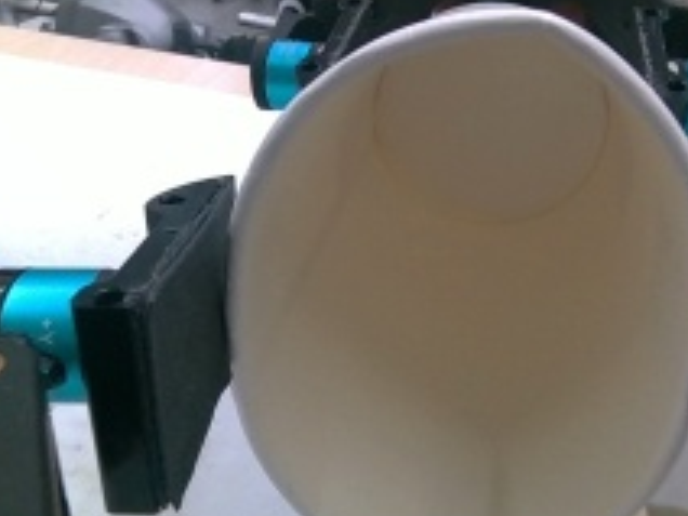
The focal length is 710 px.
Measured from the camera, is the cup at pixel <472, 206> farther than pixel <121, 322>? yes
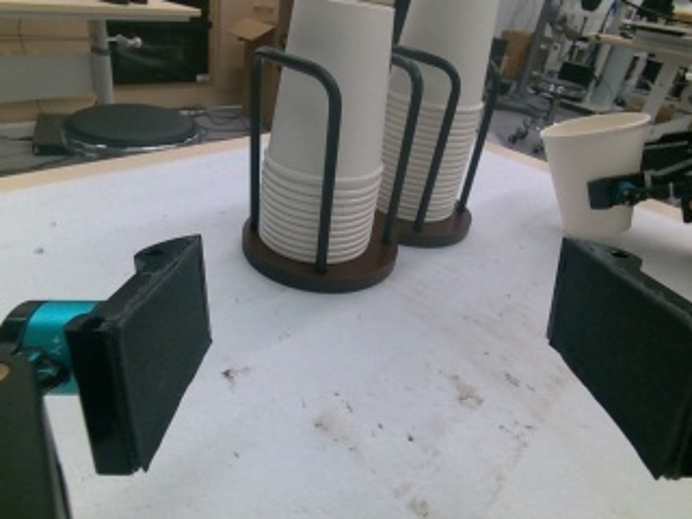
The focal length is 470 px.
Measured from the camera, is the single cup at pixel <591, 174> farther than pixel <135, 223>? yes
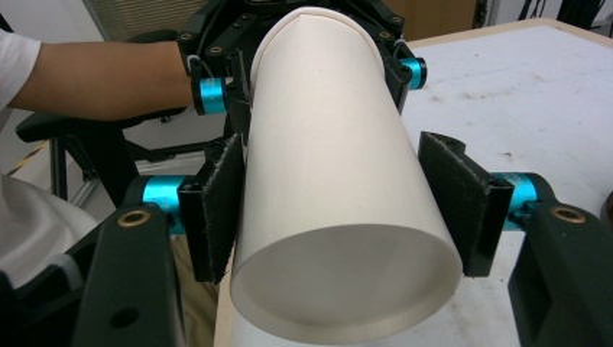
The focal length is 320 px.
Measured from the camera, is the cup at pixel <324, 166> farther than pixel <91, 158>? no
